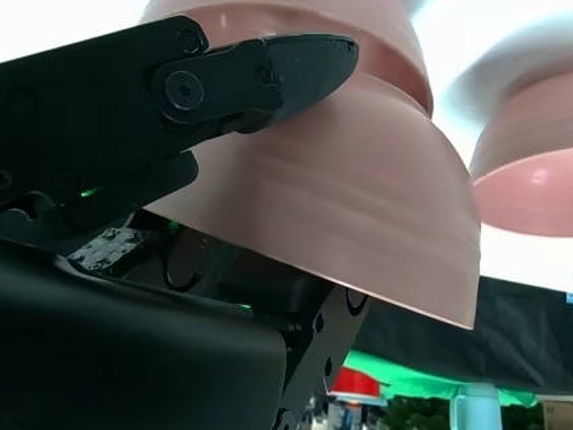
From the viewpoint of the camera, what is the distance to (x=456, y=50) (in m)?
0.243

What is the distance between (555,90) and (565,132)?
0.098ft

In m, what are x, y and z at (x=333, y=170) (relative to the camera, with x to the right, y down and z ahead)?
(0.011, -0.010, 0.118)

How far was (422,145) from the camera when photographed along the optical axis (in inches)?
5.16

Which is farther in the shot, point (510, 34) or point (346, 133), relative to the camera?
point (510, 34)

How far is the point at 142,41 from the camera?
8.9 centimetres

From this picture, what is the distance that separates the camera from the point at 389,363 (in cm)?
78.3

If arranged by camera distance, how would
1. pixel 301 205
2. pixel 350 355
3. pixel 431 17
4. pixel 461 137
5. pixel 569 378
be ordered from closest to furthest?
pixel 301 205
pixel 431 17
pixel 461 137
pixel 350 355
pixel 569 378

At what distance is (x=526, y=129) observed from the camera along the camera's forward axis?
22.6 cm

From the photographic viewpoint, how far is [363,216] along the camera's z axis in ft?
0.381

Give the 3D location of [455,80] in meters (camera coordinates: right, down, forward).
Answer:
(0.088, -0.070, 0.266)

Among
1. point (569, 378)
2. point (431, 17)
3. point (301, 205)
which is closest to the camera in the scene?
point (301, 205)

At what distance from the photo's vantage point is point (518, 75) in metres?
0.255

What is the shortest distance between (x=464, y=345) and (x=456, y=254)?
76.4 centimetres

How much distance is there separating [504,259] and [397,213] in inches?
18.30

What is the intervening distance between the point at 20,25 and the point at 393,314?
656 mm

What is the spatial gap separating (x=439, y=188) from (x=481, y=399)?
84.0cm

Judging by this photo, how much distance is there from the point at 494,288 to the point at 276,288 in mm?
802

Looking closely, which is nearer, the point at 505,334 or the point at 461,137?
the point at 461,137

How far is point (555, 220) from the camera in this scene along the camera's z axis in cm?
29.4

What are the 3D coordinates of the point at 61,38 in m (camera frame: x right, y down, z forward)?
(-0.119, -0.093, 0.273)

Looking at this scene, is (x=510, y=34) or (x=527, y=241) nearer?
(x=510, y=34)

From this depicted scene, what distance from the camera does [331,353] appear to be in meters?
0.123
